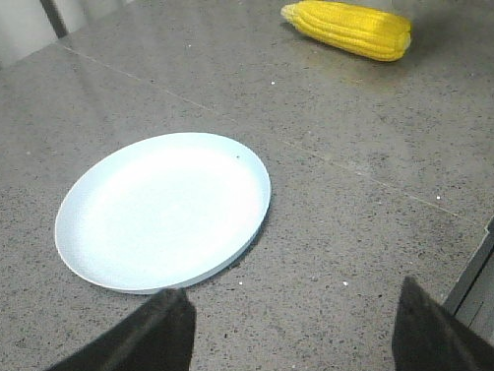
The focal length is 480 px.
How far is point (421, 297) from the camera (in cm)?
10.8
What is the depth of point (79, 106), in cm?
56.9
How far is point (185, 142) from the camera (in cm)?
47.6
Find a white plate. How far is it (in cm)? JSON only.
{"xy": [169, 209], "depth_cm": 43.4}
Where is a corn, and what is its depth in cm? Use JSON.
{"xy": [366, 31], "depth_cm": 54.6}
